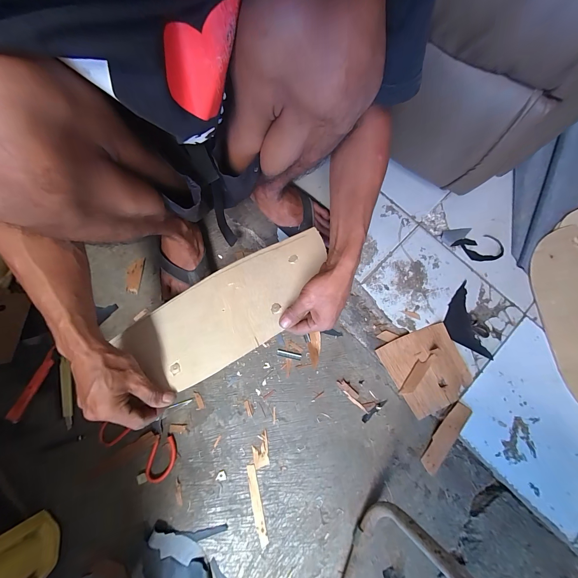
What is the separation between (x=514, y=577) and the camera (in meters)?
0.476

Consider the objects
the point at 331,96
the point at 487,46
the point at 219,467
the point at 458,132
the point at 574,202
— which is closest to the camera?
the point at 331,96

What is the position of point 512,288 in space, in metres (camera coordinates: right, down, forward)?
(0.494, 0.000, 0.592)

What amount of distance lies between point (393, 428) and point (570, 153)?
0.779 meters

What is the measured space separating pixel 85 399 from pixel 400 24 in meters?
0.507

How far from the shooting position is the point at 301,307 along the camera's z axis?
0.373 metres

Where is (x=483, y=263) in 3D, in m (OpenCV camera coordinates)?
(0.438, -0.057, 0.605)

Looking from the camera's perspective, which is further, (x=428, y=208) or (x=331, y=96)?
(x=428, y=208)

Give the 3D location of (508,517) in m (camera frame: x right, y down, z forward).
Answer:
(0.413, 0.430, 0.504)

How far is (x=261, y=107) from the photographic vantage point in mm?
261

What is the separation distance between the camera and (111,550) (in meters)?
0.454

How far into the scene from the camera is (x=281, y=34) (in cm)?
18.2

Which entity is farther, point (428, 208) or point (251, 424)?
point (428, 208)

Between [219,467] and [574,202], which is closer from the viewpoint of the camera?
[219,467]

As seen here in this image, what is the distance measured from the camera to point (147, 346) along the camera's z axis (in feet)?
1.403

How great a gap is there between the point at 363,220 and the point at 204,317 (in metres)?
0.286

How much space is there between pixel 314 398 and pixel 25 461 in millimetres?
538

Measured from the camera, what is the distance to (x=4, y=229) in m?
0.312

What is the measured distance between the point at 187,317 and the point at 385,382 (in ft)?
1.353

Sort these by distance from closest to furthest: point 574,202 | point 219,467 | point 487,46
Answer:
point 487,46 → point 219,467 → point 574,202

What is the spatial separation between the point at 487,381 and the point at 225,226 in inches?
24.51

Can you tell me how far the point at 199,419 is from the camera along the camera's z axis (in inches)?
20.65

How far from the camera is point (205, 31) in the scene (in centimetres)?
20.1
